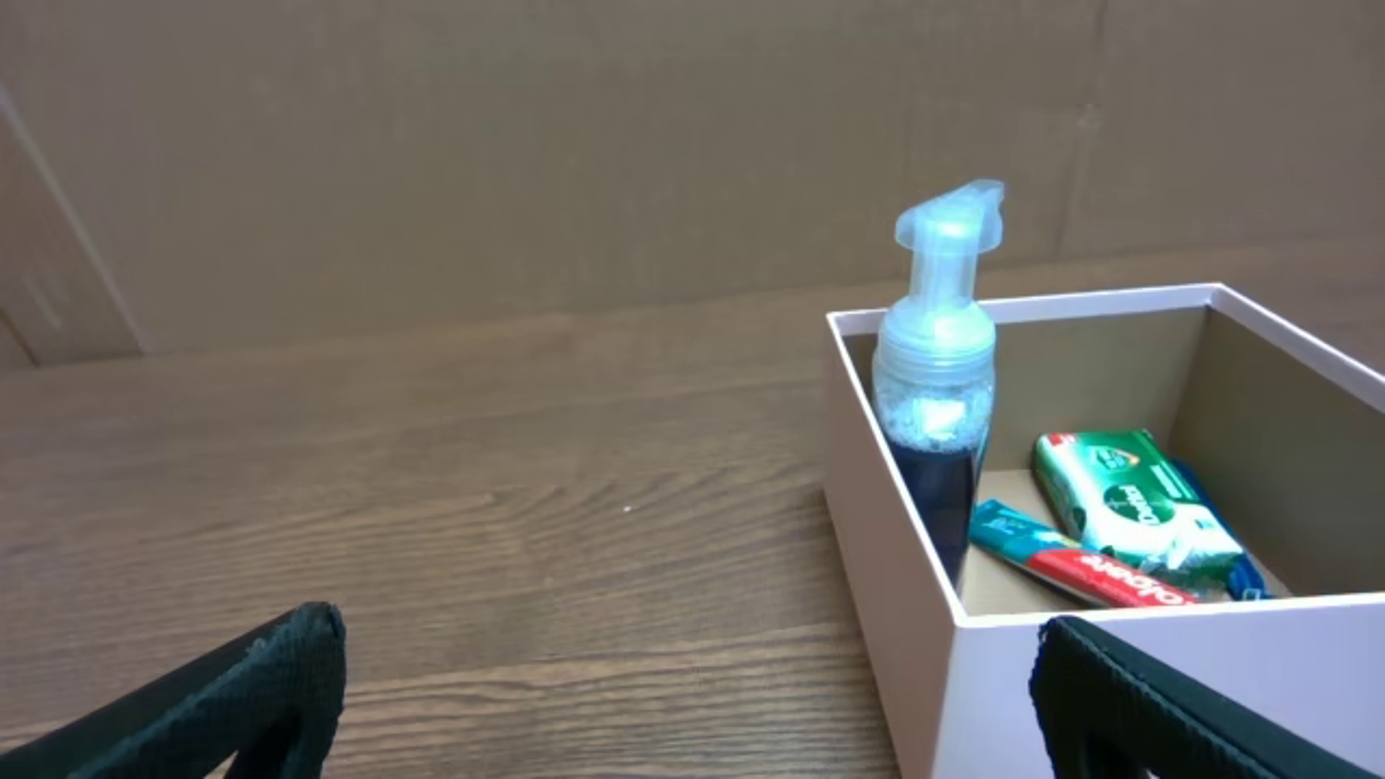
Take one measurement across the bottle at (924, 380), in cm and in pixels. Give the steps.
True span ≈ 4.3 cm
Edge pixels: (872, 378), (993, 383)
Span in pixels = √((993 − 872)² + (383 − 378)²) = 121 px
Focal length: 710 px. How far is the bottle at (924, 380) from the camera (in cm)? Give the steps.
Distance from the camera = focal length × true span / span in pixels = 710 × 4.3 / 121 = 25.2 cm
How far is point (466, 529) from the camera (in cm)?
37.6
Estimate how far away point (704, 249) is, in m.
0.600
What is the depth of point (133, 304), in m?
0.588
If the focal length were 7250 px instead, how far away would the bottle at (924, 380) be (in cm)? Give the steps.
Distance from the camera = focal length × true span / span in pixels = 7250 × 4.3 / 121 = 257.6 cm
